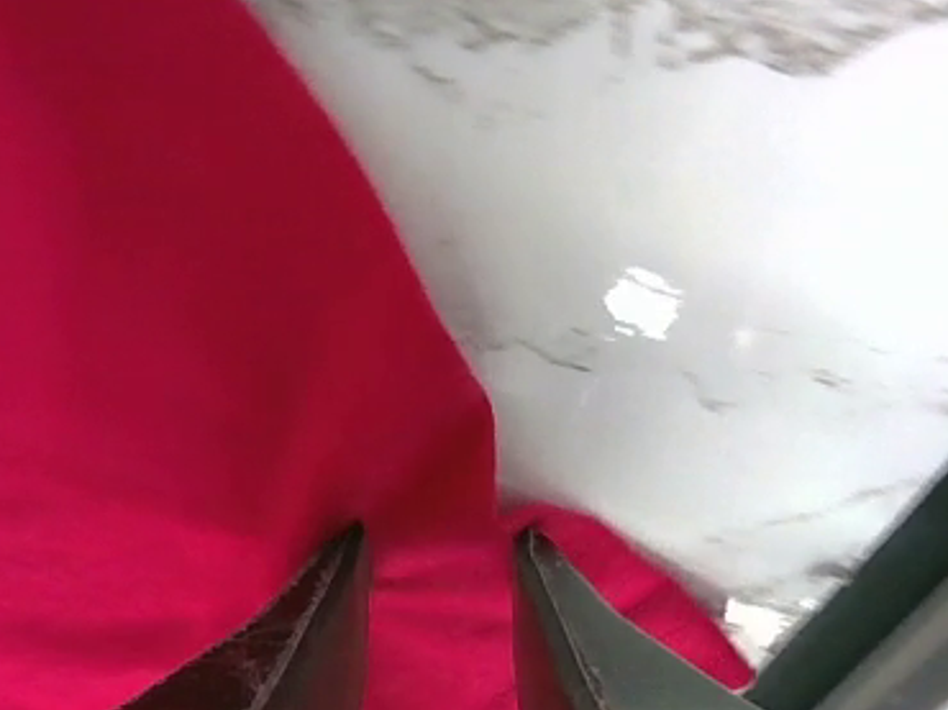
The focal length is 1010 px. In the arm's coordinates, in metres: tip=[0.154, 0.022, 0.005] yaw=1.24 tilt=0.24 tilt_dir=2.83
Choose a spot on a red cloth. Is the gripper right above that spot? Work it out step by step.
Red cloth: pixel (37, 334)
Going straight down, the gripper lands at: (433, 549)
Error right in the image: about -0.050 m
Error up in the image: about 0.039 m
Image right, in the arm's axes = (cos(yaw), sin(yaw)) = (cos(1.24), sin(1.24)) = (0.325, 0.946)
Image up, in the arm's axes = (-sin(yaw), cos(yaw)) = (-0.946, 0.325)
Move = error right * image right + error up * image up = -0.050 * (0.325, 0.946) + 0.039 * (-0.946, 0.325) = (-0.053, -0.035) m
New position = tip + move = (0.154, 0.022) + (-0.053, -0.035) = (0.101, -0.013) m
Distance to move = sqrt((-0.053)^2 + (-0.035)^2) = 0.064 m
Lined up (within 0.02 m)? 0.064 >= 0.02, so no
